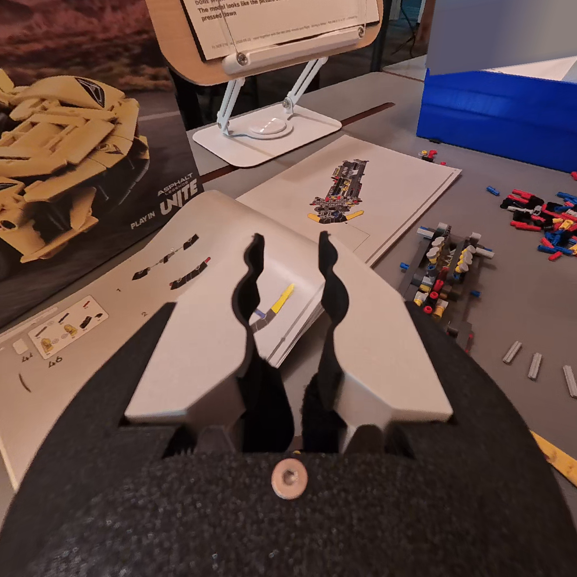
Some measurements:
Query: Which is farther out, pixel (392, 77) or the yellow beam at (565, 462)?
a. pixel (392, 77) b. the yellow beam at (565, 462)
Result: a.
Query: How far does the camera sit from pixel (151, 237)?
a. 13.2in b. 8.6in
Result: a.
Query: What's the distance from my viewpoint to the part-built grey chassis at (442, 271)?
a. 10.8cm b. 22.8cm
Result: b.
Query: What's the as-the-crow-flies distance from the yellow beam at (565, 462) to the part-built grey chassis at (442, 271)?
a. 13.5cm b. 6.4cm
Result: a.
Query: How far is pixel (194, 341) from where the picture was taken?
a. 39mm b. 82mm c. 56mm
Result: b.
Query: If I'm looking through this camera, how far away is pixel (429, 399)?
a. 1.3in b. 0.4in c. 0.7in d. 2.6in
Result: d.
